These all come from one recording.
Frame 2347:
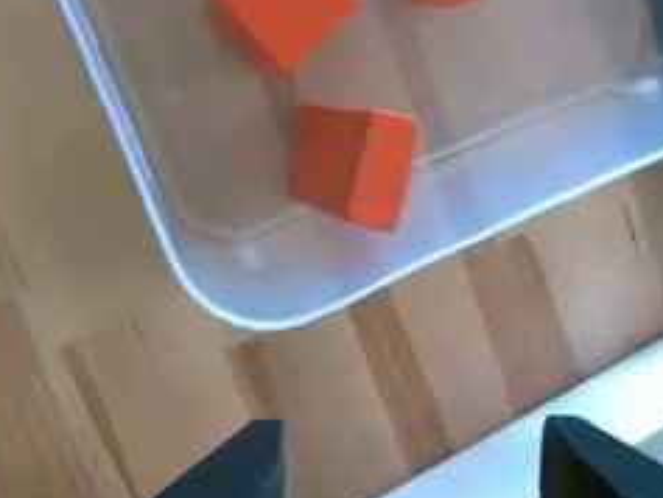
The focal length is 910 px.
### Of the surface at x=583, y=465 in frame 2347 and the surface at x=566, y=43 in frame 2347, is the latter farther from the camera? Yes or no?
Yes.

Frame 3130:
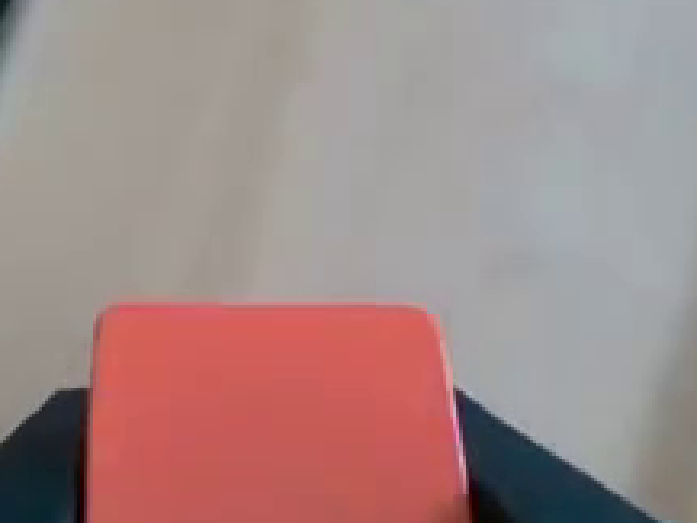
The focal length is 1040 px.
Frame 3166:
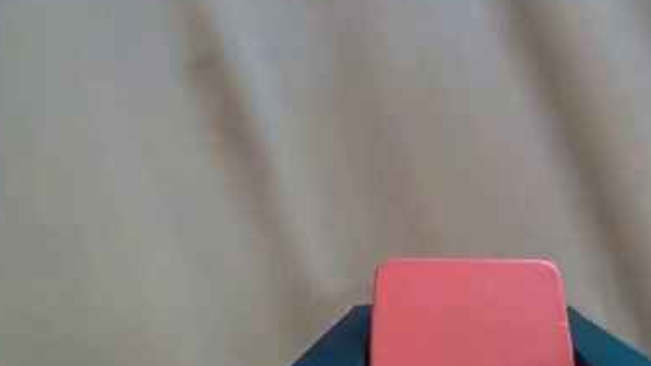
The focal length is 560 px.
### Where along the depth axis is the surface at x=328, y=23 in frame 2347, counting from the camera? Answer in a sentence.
The surface at x=328, y=23 in frame 2347 sits 260 millimeters from the camera.

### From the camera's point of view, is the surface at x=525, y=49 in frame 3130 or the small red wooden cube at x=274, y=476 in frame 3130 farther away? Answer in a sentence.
Between the surface at x=525, y=49 in frame 3130 and the small red wooden cube at x=274, y=476 in frame 3130, the one that lies farther from the camera is the surface at x=525, y=49 in frame 3130.

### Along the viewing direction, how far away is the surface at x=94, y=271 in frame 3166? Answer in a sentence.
In camera coordinates, the surface at x=94, y=271 in frame 3166 has a depth of 170 millimeters.

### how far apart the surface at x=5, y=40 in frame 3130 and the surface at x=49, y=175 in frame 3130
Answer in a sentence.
The surface at x=5, y=40 in frame 3130 and the surface at x=49, y=175 in frame 3130 sit about 30 millimeters from each other.

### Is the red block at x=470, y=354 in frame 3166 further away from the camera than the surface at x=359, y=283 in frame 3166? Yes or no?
No.

